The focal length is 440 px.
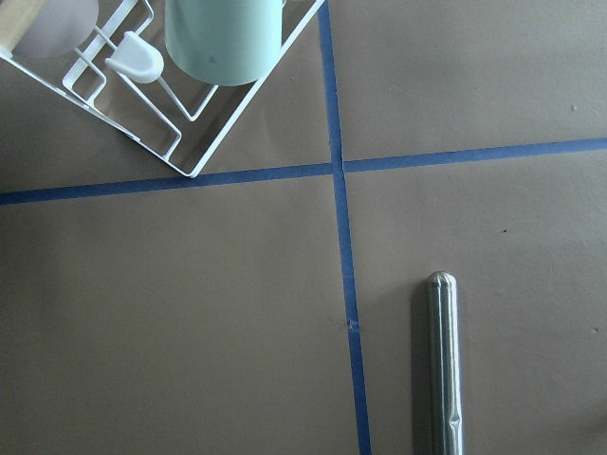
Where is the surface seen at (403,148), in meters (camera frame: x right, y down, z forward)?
(0.084, -0.069, 0.372)

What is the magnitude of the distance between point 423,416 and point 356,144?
23.5cm

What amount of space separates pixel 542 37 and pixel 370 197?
0.663 ft

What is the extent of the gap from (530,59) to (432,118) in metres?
0.099

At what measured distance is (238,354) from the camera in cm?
36.7

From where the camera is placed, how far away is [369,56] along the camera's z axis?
14.66 inches

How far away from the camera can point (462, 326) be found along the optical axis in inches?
14.62

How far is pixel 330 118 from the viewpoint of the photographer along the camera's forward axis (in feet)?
1.218

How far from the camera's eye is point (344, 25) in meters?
0.372

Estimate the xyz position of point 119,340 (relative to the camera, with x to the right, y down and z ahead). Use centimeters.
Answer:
(-15.2, 9.2, 36.5)

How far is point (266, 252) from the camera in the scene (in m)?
0.369

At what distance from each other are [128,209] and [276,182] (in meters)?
0.125

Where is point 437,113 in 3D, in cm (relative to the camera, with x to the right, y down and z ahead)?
(11.3, -9.9, 37.3)

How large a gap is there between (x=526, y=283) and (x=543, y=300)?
0.021 meters

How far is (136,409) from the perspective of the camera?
36.4 centimetres

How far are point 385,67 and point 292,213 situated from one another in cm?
14.6

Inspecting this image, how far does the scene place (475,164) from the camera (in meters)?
0.373

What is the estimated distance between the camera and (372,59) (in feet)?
1.222
